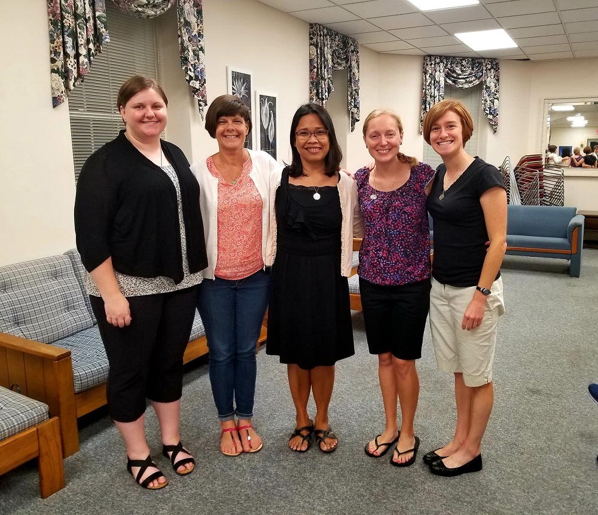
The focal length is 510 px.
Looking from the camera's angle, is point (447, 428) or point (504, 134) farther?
point (504, 134)

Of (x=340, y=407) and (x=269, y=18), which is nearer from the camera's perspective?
(x=340, y=407)

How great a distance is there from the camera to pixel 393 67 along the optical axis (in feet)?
24.6

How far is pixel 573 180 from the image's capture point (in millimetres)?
8156

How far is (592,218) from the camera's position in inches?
295

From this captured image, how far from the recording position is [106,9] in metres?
3.60

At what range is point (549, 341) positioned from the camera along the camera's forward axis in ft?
12.3

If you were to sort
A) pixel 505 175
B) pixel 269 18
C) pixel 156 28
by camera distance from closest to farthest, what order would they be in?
pixel 156 28 → pixel 269 18 → pixel 505 175

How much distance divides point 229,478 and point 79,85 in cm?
278

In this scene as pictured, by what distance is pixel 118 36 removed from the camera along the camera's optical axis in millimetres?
3717

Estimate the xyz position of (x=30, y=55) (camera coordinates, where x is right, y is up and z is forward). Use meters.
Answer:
(-1.52, 1.14, 2.87)

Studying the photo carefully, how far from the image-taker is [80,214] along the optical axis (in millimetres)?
1771

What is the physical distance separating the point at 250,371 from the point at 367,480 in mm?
671

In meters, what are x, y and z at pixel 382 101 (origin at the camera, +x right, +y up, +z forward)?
(1.26, 2.36, 7.66)

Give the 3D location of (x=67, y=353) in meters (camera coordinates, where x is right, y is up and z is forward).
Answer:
(-0.99, -0.41, 2.17)

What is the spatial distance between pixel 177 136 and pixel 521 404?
322 cm

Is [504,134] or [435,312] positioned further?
[504,134]

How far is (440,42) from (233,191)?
5.55 m

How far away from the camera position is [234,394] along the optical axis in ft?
8.11

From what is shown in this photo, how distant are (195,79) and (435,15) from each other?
2867 millimetres

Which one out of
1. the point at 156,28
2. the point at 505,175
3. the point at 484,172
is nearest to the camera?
the point at 484,172

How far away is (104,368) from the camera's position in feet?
7.93

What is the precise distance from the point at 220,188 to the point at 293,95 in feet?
12.3
